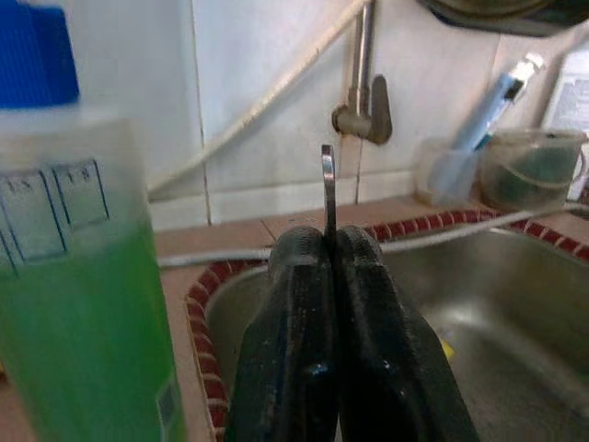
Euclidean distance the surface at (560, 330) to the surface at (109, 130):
0.501m
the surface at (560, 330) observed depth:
0.426m
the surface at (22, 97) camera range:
0.104m
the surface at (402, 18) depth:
0.407m
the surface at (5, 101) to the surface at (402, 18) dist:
0.409m
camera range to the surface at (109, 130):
0.119m
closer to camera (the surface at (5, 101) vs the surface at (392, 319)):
the surface at (392, 319)
